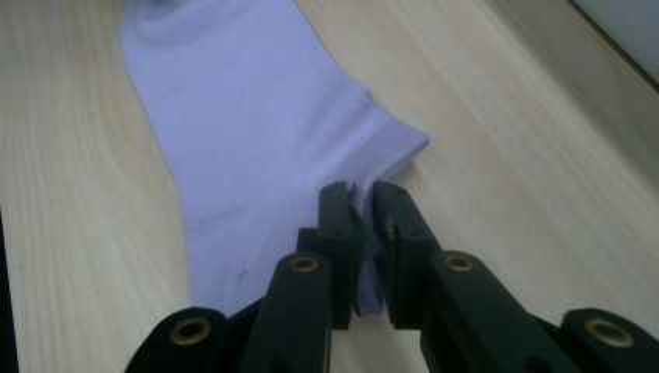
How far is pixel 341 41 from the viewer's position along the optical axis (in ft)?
0.517

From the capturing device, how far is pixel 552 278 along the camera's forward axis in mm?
116

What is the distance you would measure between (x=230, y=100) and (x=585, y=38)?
157 mm

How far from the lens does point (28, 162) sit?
14.7 centimetres

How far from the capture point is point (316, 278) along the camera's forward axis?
0.201 feet

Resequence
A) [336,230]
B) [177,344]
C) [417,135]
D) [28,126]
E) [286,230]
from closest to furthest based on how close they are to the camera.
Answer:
[177,344] < [336,230] < [286,230] < [417,135] < [28,126]

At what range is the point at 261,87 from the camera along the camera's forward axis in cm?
14.3

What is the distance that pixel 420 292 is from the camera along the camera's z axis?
0.229ft

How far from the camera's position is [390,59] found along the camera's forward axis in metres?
0.152

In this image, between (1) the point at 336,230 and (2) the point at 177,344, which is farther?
(1) the point at 336,230

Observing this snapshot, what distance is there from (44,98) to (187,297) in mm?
125

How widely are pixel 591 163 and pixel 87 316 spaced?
197mm

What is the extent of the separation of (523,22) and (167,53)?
0.167 metres

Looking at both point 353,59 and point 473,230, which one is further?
point 353,59

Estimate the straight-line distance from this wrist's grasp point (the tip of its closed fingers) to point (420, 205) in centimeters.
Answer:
3.0

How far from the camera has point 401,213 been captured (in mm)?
79

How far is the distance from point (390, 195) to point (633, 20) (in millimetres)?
125

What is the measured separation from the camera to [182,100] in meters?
0.151

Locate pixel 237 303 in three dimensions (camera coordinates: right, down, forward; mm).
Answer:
(-27, 35, 99)

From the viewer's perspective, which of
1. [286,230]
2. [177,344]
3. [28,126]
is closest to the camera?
[177,344]

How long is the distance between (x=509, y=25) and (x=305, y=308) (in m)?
0.161

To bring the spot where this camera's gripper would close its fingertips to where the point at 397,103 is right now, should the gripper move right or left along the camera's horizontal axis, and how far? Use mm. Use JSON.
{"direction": "right", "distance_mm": 20}

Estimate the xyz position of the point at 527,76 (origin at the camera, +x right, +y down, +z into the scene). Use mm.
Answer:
(85, -47, 143)

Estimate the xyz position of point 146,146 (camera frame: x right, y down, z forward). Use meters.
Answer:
(-0.079, -0.017, 0.146)

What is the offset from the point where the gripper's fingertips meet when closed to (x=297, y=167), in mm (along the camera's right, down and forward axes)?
(-20, -13, 5)

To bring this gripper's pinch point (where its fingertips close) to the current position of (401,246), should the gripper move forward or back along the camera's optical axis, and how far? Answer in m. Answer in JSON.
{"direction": "back", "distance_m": 0.043}
